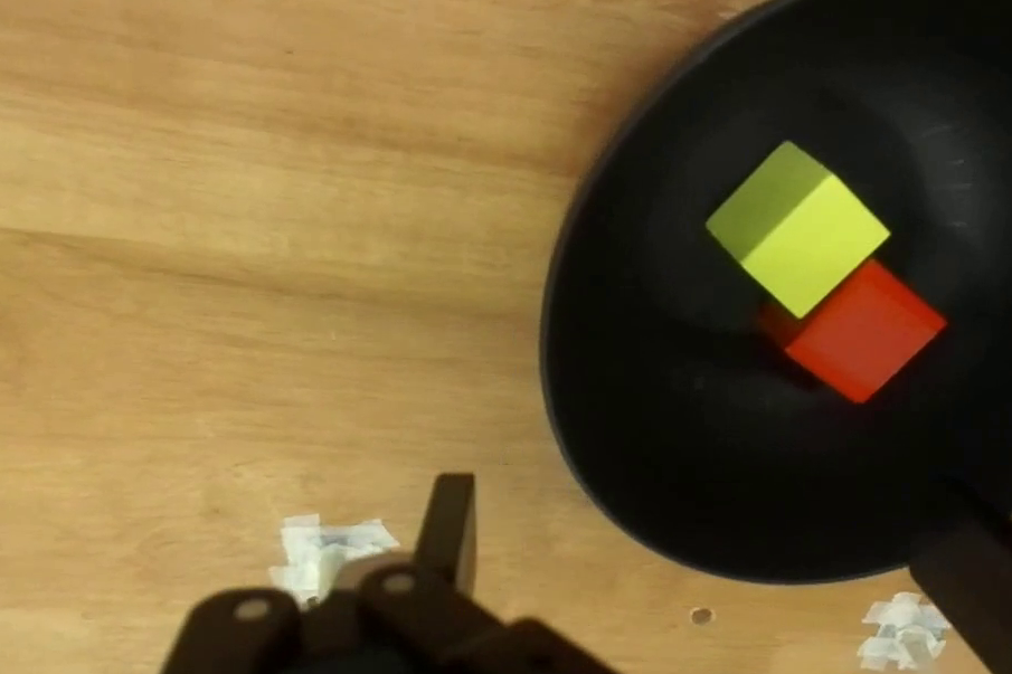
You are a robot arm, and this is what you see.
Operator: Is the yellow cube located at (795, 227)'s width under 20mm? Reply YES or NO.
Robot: NO
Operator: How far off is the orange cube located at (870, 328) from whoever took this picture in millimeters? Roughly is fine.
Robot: 243mm
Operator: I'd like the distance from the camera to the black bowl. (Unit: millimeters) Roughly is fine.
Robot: 226mm
